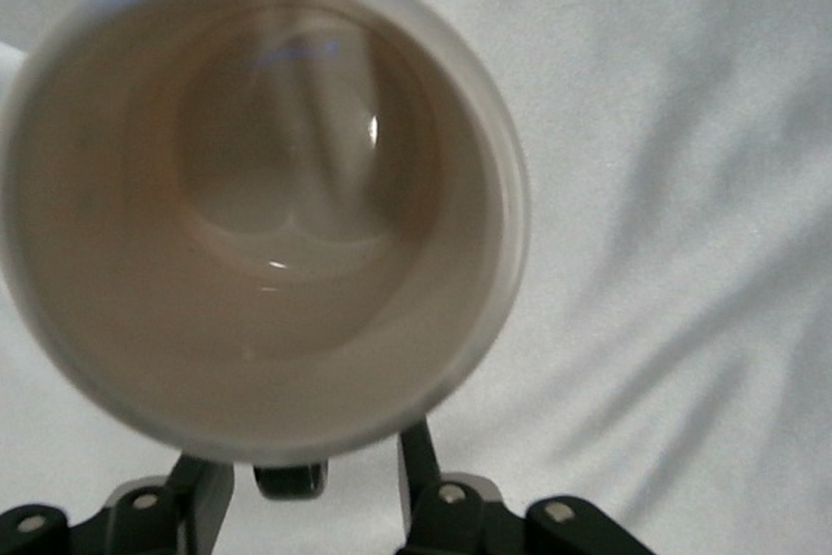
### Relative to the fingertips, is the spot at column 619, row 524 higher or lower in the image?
Lower.

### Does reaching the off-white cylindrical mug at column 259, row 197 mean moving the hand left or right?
Left.

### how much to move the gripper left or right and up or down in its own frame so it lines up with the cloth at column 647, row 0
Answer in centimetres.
10 centimetres right, then 12 centimetres up.

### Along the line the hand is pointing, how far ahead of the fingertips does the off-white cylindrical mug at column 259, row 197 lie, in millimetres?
27 millimetres.

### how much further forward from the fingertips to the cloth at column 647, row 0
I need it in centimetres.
3 centimetres.

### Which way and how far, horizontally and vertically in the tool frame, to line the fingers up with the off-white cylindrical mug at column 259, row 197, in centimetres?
2 centimetres left, then 7 centimetres up.

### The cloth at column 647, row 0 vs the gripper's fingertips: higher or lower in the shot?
Higher.

